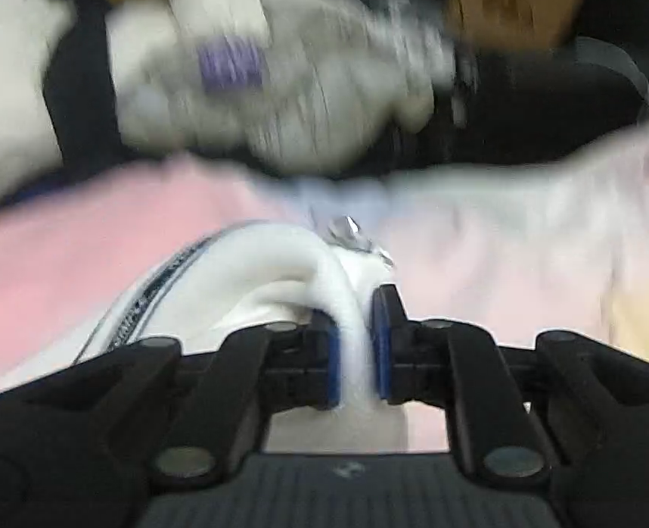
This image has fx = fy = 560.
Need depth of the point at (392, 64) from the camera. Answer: About 0.972 metres
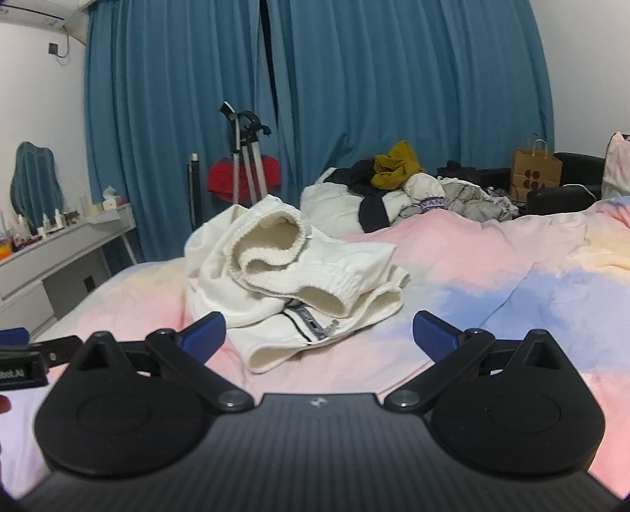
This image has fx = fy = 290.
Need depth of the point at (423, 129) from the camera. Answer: About 1.440 metres
